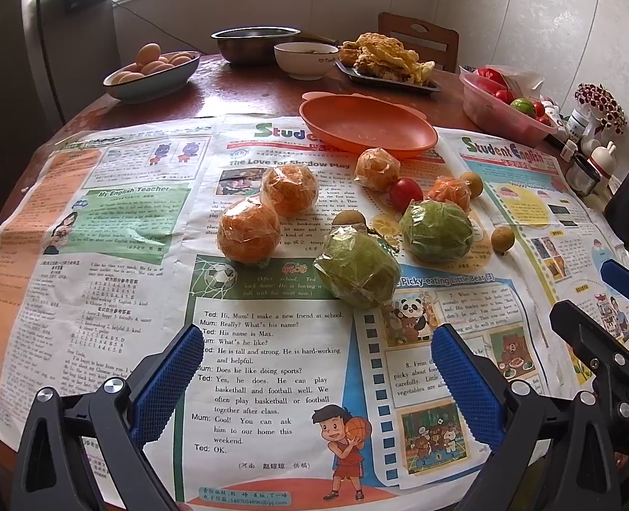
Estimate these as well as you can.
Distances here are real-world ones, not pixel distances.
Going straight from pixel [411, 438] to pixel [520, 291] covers 15 cm.
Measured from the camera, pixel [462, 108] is 44 cm away.
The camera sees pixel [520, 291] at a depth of 19 cm.
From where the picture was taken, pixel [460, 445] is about 12 cm away.
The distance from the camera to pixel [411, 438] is 12 cm.
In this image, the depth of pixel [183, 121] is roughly 29 cm.
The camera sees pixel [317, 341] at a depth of 16 cm.
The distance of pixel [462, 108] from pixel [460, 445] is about 55 cm.
